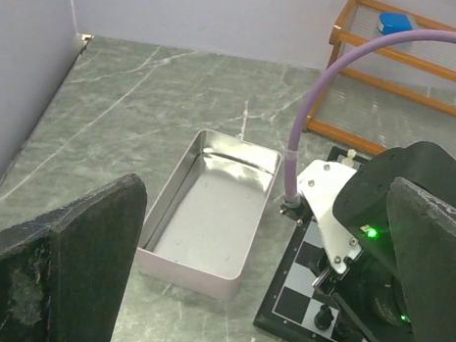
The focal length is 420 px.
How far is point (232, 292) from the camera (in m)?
0.443
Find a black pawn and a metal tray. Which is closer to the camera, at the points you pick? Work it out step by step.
Black pawn: pixel (325, 324), depth ≈ 43.0 cm
Metal tray: pixel (204, 215), depth ≈ 52.3 cm
Depths: 43.0 < 52.3
Closer to the camera: black pawn
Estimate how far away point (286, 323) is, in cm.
43.0
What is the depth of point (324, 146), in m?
0.644
